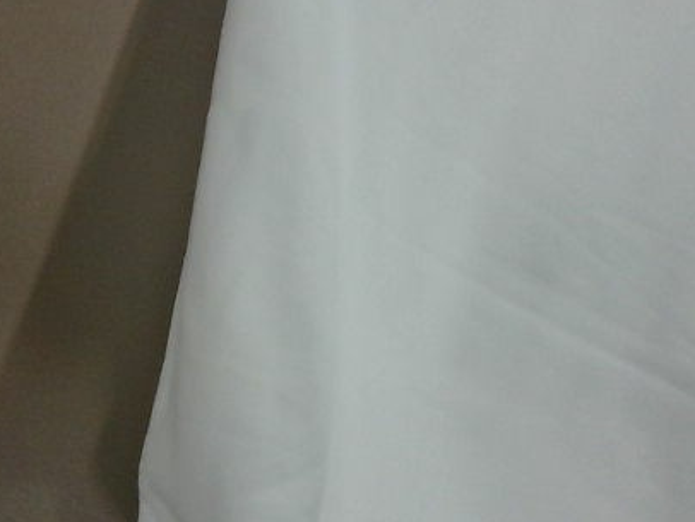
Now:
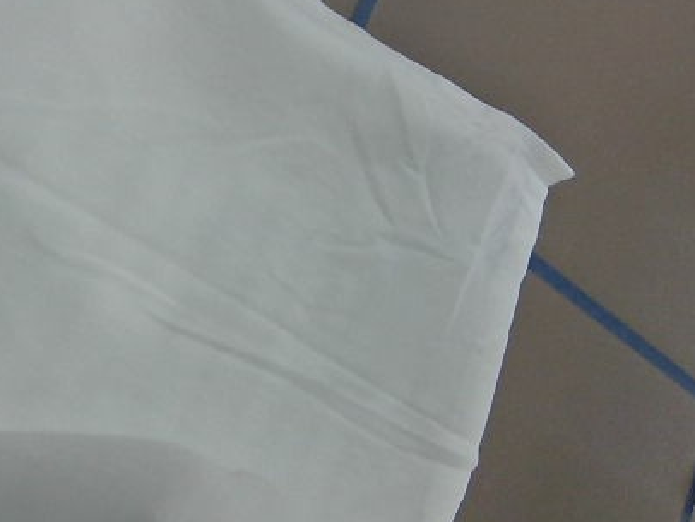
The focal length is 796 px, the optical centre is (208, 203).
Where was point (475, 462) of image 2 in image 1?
out of view
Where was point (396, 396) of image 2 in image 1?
out of view
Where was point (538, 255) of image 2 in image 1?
out of view
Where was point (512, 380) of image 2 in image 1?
out of view
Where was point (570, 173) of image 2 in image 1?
out of view
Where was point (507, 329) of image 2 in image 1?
out of view
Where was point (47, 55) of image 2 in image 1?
out of view
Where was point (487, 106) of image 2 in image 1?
out of view
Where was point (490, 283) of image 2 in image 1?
out of view
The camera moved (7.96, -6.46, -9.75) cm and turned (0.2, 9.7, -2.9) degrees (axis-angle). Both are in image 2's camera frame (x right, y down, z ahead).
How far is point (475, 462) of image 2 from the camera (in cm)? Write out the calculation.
Match in image 1: out of view, so can't triangulate
Depth ≈ 42.2 cm
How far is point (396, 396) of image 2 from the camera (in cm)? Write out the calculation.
Match in image 1: out of view, so can't triangulate
Depth ≈ 39.4 cm
